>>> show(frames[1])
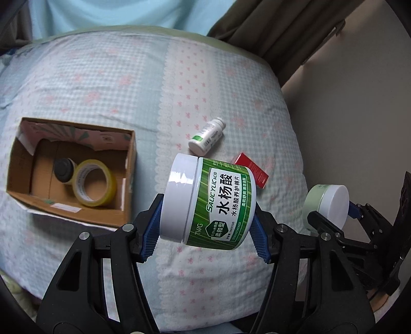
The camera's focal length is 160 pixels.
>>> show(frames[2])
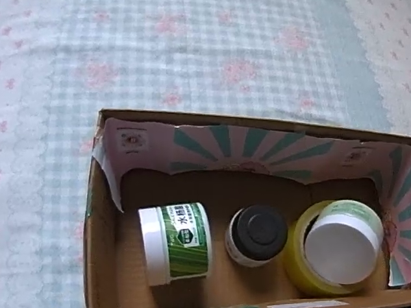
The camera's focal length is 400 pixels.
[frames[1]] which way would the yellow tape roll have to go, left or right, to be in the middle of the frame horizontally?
right
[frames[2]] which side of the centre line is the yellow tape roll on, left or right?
right
